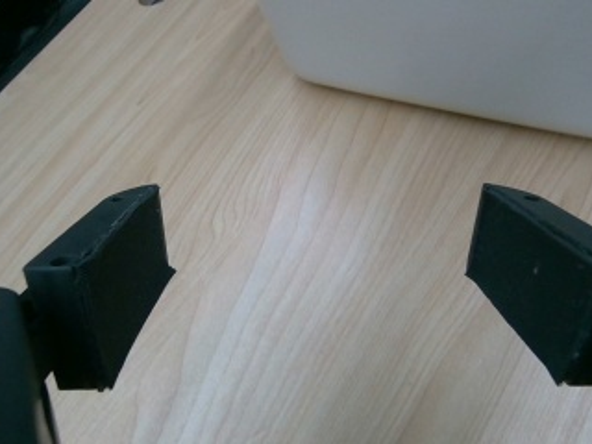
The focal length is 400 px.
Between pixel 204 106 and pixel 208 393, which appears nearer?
pixel 208 393

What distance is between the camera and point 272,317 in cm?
20.8

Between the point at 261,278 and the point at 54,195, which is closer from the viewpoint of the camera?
the point at 261,278

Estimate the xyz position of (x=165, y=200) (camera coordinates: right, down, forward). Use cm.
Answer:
(-8.7, -1.4, 26.6)

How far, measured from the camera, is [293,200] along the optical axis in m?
0.236

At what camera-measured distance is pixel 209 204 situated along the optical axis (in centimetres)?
25.3

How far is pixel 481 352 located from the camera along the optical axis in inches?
6.83

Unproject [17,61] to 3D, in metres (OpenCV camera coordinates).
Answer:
(-1.329, -0.764, 1.896)

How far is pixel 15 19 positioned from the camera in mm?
1879

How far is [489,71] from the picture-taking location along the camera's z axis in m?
0.183

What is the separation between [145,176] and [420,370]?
216 mm

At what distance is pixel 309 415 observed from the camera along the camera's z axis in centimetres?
18.2

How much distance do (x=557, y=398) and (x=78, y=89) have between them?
1.338ft

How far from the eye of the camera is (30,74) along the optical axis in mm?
399

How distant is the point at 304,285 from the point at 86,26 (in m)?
0.380

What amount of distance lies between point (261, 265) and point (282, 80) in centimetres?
13.9

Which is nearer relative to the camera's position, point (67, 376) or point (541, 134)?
point (67, 376)

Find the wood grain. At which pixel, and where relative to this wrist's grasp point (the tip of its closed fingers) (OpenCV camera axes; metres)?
(300, 278), offset (-0.002, 0.034, 0.105)
